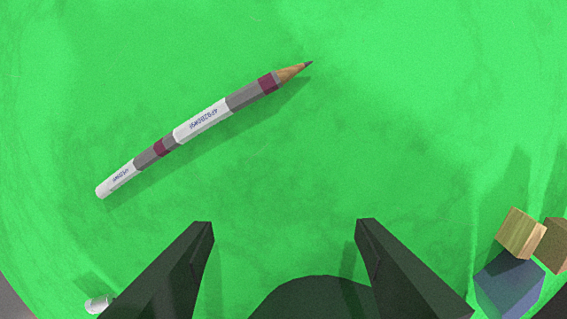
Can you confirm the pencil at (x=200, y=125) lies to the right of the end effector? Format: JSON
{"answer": false}
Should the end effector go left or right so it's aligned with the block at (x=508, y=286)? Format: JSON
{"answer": "right"}
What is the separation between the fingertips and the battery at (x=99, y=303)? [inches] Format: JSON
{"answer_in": 6.7}
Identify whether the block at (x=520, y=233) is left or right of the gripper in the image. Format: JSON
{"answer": "right"}
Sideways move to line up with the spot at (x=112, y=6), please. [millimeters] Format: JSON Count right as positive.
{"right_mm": -87}
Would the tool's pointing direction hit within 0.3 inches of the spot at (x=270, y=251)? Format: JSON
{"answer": false}
